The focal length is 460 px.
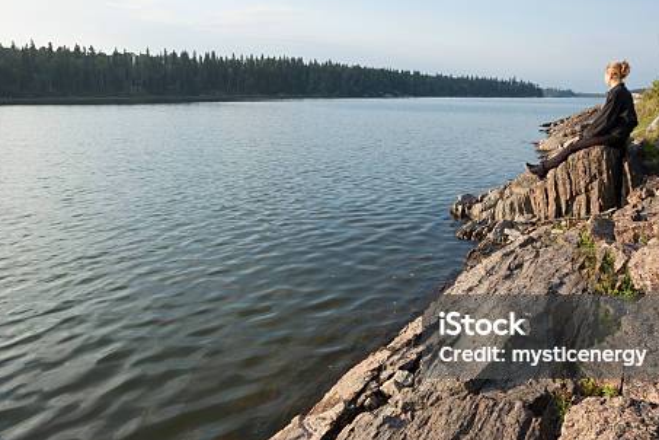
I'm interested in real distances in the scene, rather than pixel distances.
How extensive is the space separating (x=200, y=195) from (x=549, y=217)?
1472 cm

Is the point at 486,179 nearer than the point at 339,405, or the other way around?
the point at 339,405

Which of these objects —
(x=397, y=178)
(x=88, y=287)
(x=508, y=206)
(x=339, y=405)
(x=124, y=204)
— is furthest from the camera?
(x=397, y=178)

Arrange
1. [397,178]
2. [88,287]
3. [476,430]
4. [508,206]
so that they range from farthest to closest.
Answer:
1. [397,178]
2. [508,206]
3. [88,287]
4. [476,430]

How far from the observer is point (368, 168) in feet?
96.3

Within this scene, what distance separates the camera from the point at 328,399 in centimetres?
640

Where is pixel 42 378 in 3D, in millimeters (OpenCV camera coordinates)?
(-4821, 2667, 7820)

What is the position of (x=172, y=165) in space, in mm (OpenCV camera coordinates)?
(-10067, -3472, 30134)

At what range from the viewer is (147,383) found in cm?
769

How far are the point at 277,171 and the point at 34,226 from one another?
14287mm

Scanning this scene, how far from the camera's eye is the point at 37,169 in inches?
1095

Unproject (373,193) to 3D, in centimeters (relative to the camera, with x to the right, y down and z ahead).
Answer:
(211, -127, 2211)

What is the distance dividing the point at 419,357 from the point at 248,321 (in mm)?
4532

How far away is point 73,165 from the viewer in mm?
29417

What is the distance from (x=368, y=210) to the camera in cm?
1882

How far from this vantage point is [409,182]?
2477cm

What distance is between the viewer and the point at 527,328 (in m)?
6.41

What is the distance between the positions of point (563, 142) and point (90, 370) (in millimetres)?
31258

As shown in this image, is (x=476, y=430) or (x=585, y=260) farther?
(x=585, y=260)

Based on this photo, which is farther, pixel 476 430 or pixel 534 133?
pixel 534 133

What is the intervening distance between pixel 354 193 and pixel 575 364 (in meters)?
16.9

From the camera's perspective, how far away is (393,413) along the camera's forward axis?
5139mm

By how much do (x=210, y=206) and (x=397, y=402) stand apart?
15500 mm
